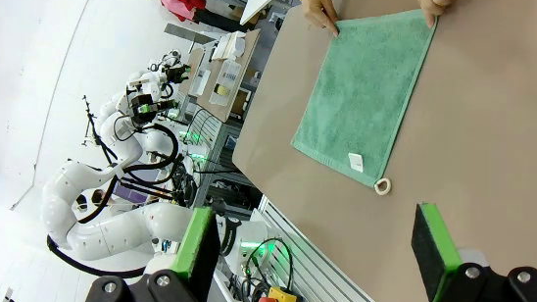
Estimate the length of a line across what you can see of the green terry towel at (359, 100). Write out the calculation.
True size ≈ 33.9 cm
Edge pixels: (333, 169), (392, 15)
Size in the image = √((392 - 333)² + (169 - 15)²) = 165 px
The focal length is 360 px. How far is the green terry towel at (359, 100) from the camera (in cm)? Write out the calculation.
Distance from the camera = focal length × true size / size in the image = 360 × 33.9 / 165 = 74.0 cm
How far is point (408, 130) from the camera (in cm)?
56.3
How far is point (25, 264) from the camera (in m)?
2.714
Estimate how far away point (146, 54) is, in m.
4.433
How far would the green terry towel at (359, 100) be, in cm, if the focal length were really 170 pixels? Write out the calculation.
Distance from the camera = focal length × true size / size in the image = 170 × 33.9 / 165 = 34.9 cm
